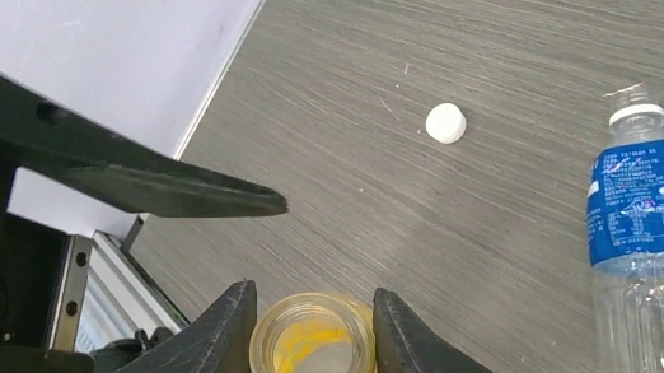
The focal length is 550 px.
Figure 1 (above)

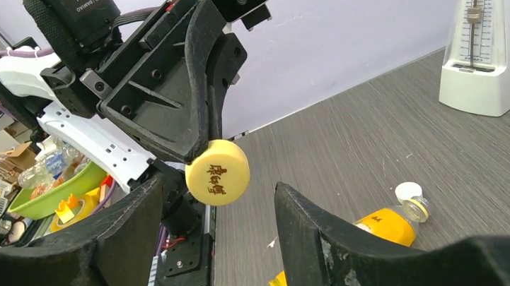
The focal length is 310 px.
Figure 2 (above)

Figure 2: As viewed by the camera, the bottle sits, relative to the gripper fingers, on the right.
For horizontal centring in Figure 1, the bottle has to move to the left.
